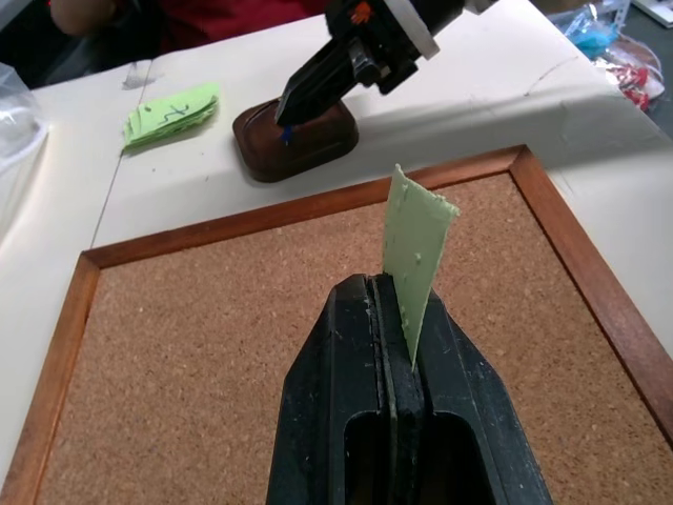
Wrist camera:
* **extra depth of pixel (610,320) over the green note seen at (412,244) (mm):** 114
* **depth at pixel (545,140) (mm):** 277
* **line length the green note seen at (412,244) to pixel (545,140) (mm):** 251
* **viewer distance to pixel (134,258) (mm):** 273
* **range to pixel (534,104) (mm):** 305
